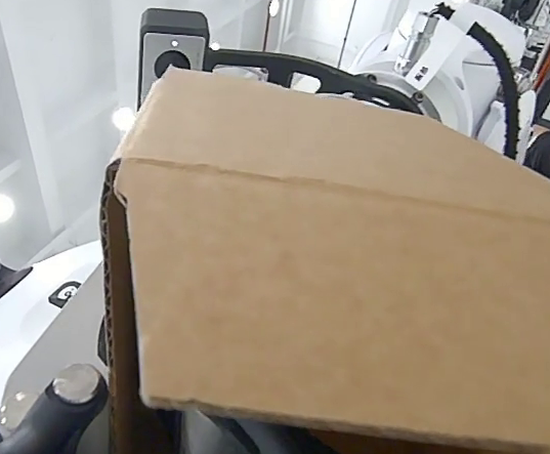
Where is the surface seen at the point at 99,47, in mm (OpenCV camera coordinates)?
(-1632, -1631, 4382)

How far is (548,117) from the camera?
0.90 meters

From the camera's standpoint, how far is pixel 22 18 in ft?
11.84

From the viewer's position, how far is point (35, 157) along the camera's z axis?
13.050ft

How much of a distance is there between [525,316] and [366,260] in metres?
0.03

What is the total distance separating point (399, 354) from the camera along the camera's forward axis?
0.07 metres

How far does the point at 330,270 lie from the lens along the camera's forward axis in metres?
0.08

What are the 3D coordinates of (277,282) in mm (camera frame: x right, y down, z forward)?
(-1, 9, 77)

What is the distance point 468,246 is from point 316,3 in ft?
24.63

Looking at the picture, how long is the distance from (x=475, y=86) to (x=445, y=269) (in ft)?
0.72

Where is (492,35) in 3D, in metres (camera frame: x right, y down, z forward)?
(0.100, -0.090, 0.259)

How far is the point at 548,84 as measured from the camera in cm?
87.1

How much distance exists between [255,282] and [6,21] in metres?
4.26

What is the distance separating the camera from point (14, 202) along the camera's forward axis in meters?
4.13

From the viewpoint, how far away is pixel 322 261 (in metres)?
0.08

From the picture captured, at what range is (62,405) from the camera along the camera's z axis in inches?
3.01
